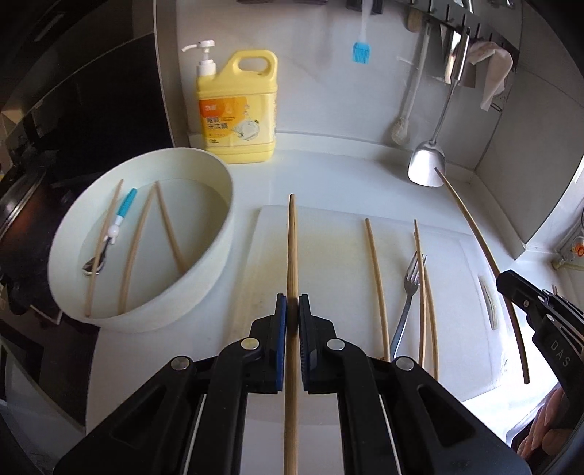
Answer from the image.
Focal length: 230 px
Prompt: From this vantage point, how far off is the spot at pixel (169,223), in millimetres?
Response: about 274 mm

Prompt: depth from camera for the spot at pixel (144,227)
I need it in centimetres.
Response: about 26.9 cm

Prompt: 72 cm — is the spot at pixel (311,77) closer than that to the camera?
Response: yes

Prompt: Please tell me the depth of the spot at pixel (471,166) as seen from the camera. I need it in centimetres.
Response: about 43.8 cm

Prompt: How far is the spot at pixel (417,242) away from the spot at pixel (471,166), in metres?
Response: about 0.416 m

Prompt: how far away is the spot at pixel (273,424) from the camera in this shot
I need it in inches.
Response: about 6.1 in

